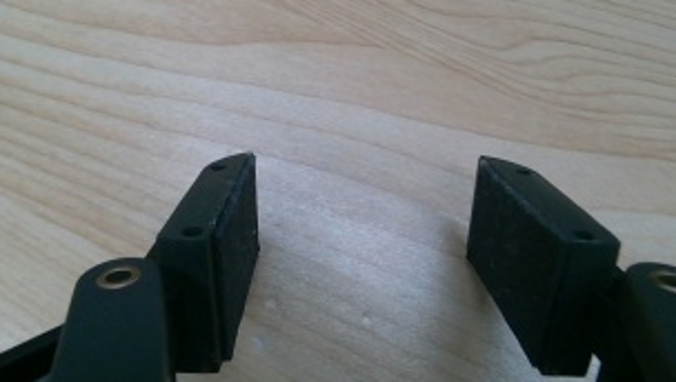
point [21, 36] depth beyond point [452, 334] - 1.3 inches
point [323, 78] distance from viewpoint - 5.3 inches
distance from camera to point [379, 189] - 4.6 inches
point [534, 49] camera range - 5.6 inches
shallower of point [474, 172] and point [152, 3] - point [474, 172]
